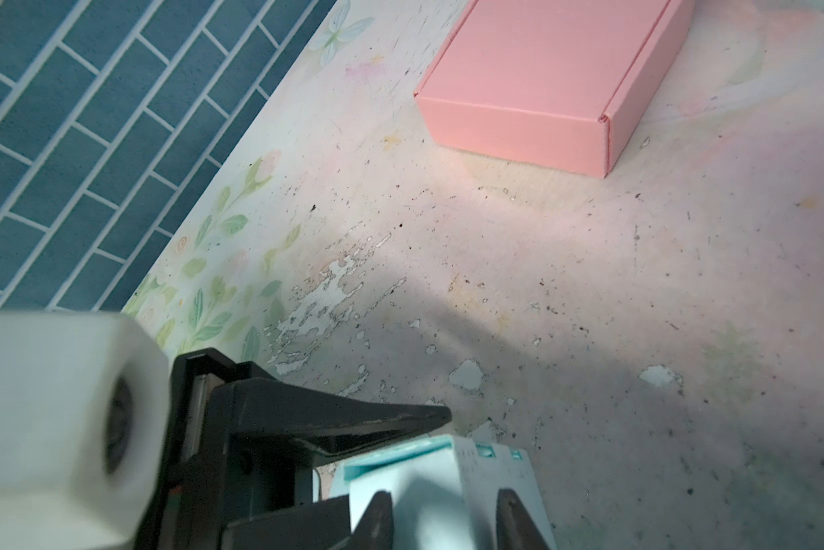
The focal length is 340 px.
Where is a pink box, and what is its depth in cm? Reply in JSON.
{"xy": [540, 82], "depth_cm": 21.0}
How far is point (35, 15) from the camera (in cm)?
35.8
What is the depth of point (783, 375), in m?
0.148
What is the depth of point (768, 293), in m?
0.160
